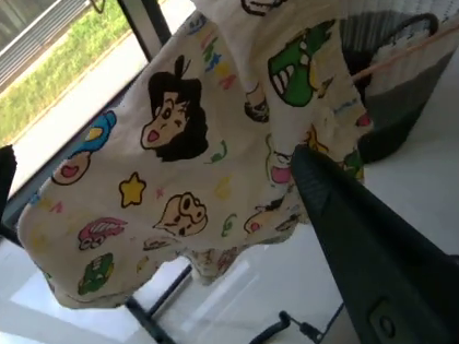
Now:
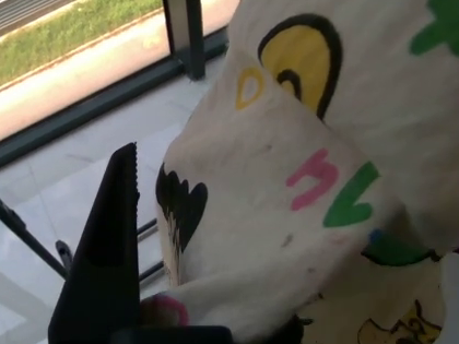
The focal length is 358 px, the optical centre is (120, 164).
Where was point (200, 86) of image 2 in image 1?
hidden
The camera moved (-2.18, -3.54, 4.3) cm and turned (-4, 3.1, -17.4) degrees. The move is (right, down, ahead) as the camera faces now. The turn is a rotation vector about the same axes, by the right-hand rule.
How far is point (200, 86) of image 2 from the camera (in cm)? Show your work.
Match in image 1: hidden, so can't triangulate
Depth by eye ≈ 108.3 cm
